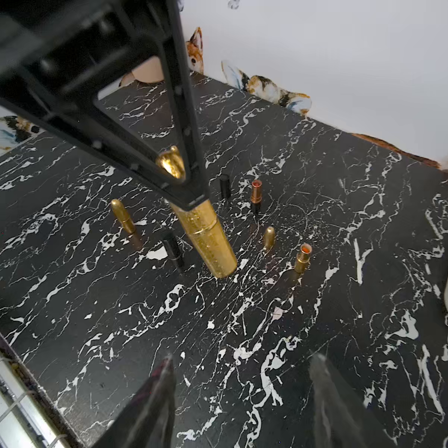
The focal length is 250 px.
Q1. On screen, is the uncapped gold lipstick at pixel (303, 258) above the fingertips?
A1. Yes

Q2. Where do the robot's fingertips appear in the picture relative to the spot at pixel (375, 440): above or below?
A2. Above

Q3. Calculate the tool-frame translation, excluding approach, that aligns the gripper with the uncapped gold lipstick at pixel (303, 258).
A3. Right by 83 millimeters, down by 119 millimeters

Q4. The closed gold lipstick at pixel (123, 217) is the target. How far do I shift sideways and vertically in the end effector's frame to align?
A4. Left by 206 millimeters, down by 85 millimeters

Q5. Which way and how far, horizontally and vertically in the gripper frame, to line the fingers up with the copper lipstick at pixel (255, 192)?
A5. Right by 13 millimeters, down by 57 millimeters

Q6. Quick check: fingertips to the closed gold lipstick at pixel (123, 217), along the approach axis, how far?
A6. 315 millimeters

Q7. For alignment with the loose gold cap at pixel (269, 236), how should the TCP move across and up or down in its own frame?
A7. Right by 35 millimeters, down by 112 millimeters

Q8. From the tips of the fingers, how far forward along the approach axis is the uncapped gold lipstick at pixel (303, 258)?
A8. 252 millimeters

